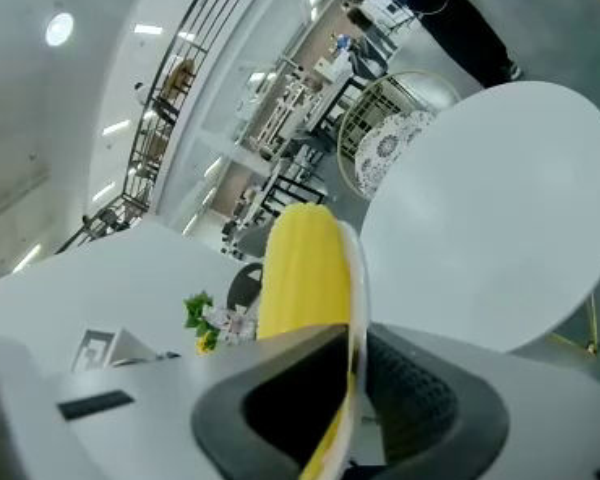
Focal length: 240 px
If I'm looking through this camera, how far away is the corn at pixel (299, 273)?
12.5 centimeters
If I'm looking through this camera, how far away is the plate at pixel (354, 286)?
11.9 centimeters
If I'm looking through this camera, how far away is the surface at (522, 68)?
98.2 centimeters
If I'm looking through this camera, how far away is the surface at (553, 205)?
17.8 centimeters
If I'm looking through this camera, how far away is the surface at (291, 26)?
382.6 centimeters
